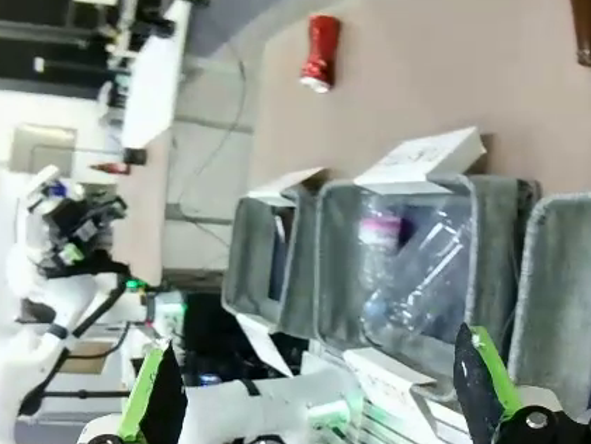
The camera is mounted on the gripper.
Please tell me the depth of the red can at pixel 320,52 as seen from the camera. (Unit: metres) Digits only.
0.819
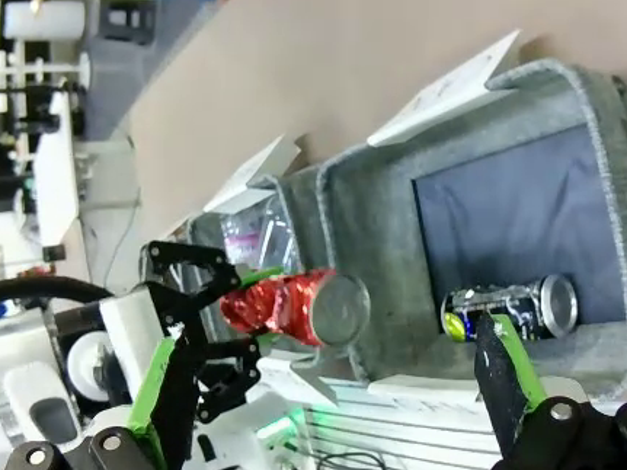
Please tell me the depth of the spot at pixel 239,454 as seen from the camera. (Unit: metres) Digits only.
0.920
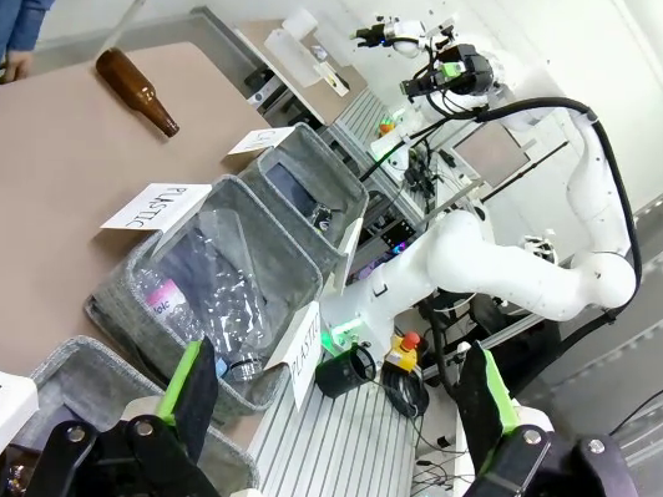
Please tell me the depth of the grey CAN basket at pixel 312,152 as seen from the camera. (Unit: metres) Digits only.
0.918
